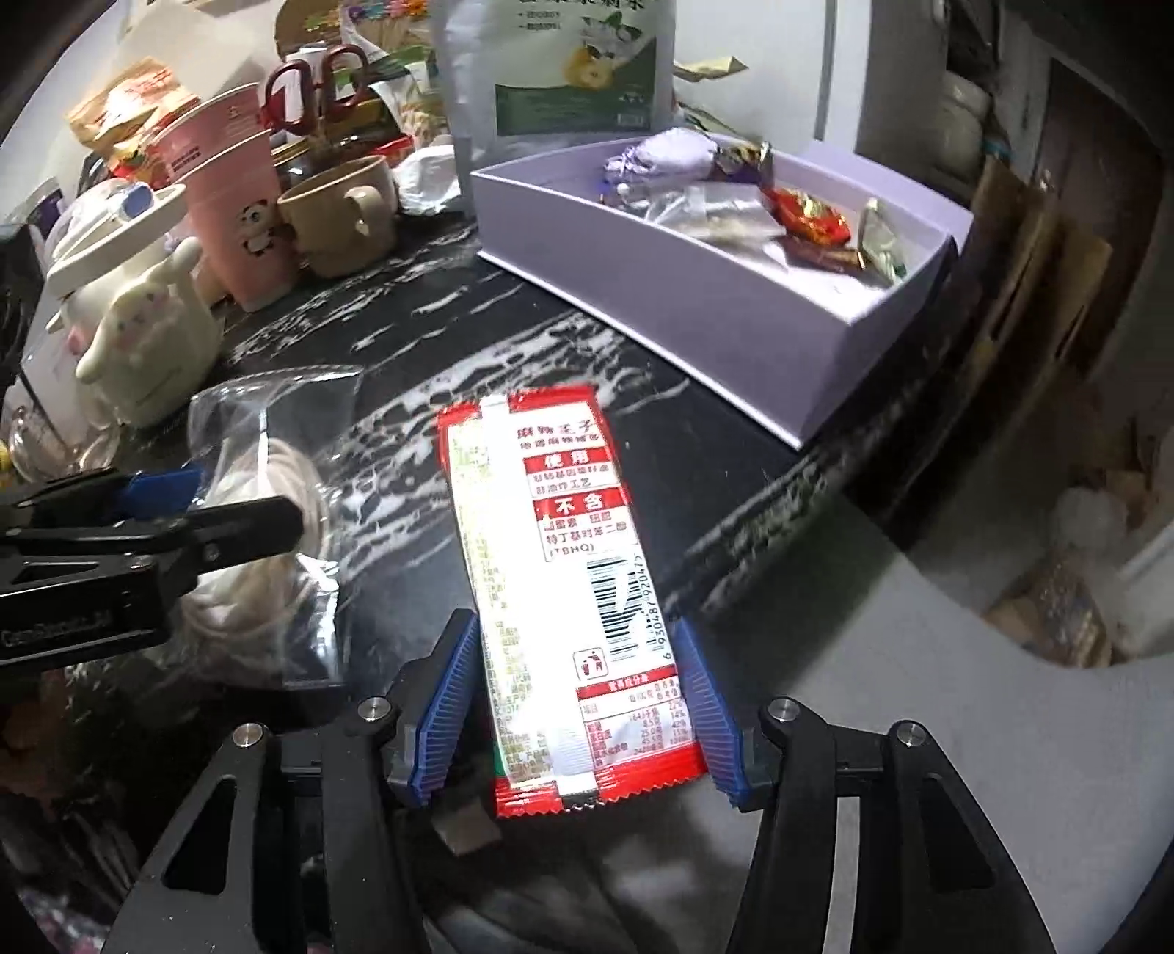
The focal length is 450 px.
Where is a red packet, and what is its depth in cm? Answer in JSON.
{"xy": [558, 558], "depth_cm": 12.4}
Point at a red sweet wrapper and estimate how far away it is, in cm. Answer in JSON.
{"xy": [808, 221], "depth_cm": 22.3}
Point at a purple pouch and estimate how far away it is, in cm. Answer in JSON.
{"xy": [665, 158], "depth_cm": 21.8}
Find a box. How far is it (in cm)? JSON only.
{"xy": [705, 294], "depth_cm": 14.8}
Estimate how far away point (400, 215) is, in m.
0.277
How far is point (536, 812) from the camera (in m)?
0.091
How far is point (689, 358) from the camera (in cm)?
17.6
